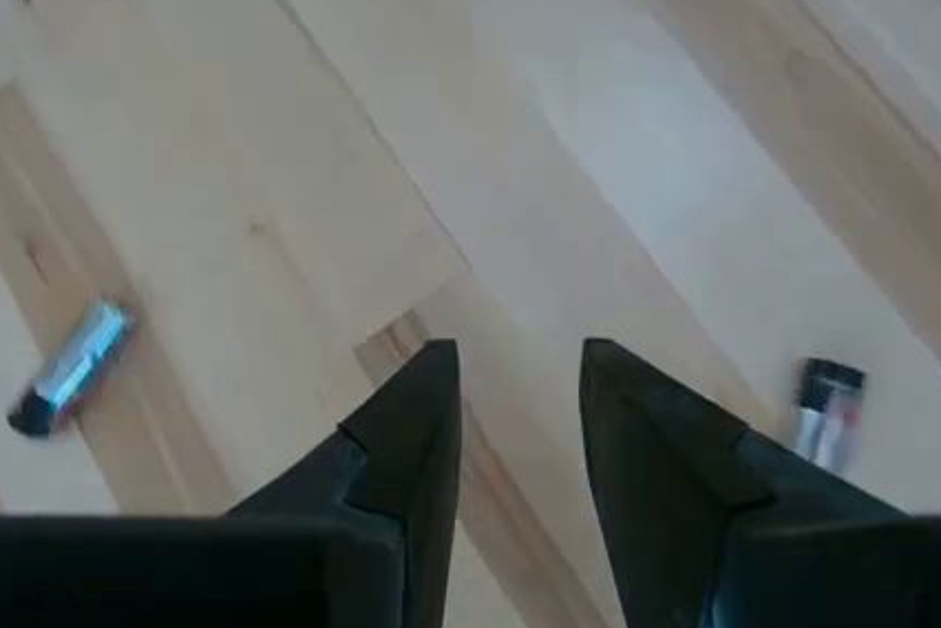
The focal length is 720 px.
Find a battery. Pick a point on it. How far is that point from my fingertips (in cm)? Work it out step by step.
Where the fingertips would meet: at (515, 377), depth: about 10.9 cm
Battery: at (71, 370), depth: about 23.0 cm
Ahead = object depth - fingertip depth = 23.0 - 10.9 = 12.1 cm
Right of the fingertips: about -13.1 cm
Down from the fingertips: about 1.9 cm
Distance = sqrt(ahead^2 + right^2 + down^2) = sqrt(12.1^2 + (-13.1)^2 + 1.9^2) = 17.9 cm
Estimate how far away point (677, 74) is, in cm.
21.1
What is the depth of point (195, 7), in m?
0.245
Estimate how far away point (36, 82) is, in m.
0.253
